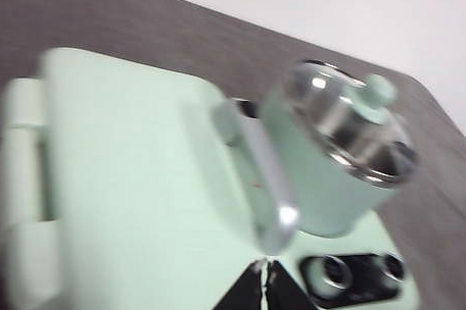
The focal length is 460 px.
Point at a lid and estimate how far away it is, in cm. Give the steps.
Location: (341, 111)
Endpoints: (294, 66), (415, 165)
Span in the image = √((415 − 294)² + (165 − 66)²) = 156 px
True span ≈ 15.3 cm
Depth = focal length × true span ÷ span in the image = 460 × 15.3 ÷ 156 = 45.1 cm
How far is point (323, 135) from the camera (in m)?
0.380
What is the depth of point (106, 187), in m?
0.302
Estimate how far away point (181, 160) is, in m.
0.356
